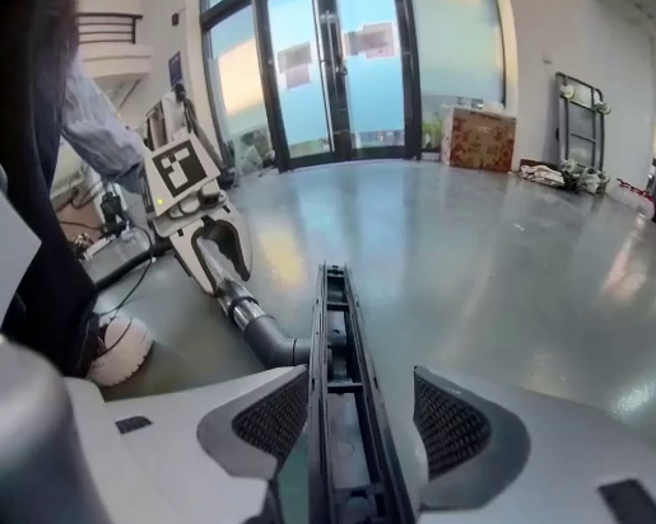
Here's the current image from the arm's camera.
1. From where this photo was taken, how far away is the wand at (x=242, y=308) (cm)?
24.5 centimetres
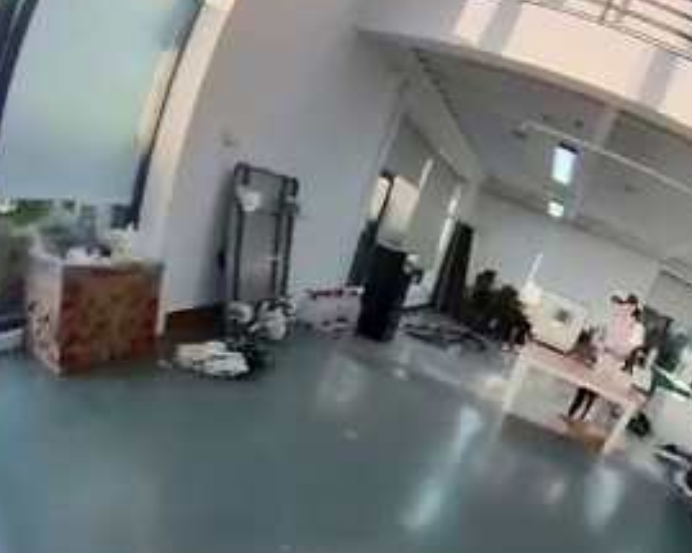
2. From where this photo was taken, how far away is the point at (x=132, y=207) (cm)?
244.5 centimetres
